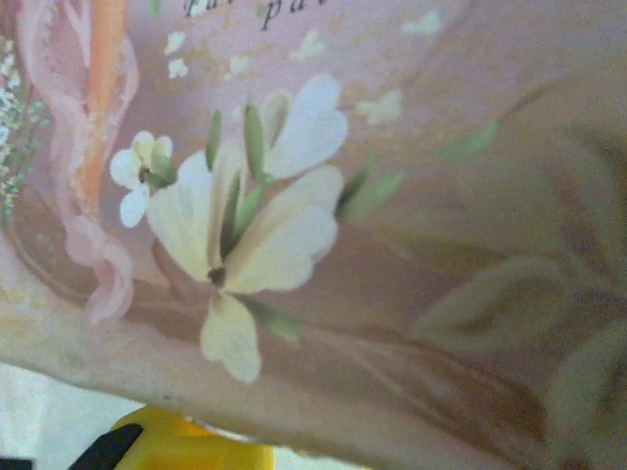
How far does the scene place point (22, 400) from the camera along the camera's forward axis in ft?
1.103

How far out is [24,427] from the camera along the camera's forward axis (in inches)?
13.51

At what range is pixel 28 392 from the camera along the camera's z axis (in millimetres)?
328

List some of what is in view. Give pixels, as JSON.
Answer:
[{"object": "tin", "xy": [392, 176]}]

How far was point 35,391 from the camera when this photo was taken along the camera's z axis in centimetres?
32.2

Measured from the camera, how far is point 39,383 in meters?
0.317
